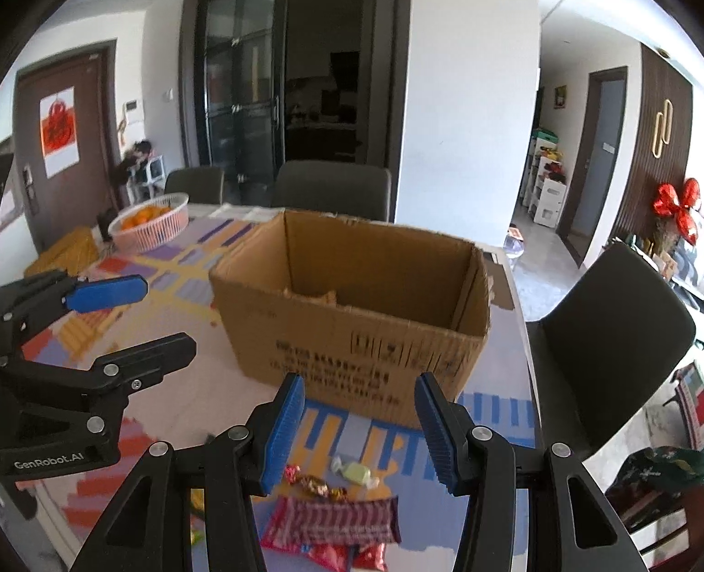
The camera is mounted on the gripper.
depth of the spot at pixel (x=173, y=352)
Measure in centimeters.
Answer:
about 11.2 cm
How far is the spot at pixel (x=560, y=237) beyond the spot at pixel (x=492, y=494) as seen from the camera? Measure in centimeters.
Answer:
about 267.4 cm
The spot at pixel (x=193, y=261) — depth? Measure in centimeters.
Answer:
about 53.5 cm
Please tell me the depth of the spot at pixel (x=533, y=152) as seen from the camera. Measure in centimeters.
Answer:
about 304.3 cm
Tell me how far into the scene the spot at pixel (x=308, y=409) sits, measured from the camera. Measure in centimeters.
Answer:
about 28.5 cm
